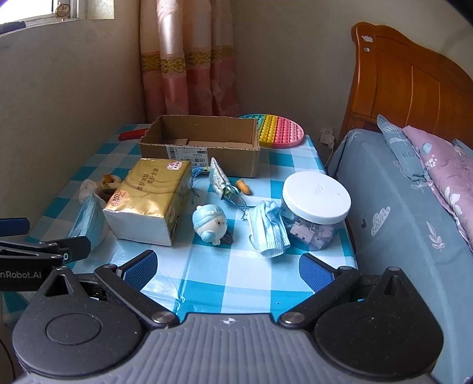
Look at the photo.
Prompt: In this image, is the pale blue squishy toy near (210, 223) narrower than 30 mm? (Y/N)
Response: N

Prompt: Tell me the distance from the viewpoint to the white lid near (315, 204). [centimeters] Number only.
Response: 26.8

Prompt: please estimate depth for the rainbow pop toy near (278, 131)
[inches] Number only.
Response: 22.2

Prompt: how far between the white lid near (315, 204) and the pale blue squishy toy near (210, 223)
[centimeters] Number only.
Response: 13.7

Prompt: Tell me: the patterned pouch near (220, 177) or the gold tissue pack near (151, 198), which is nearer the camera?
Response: gold tissue pack

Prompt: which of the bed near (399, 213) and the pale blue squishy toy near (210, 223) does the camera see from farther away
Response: bed

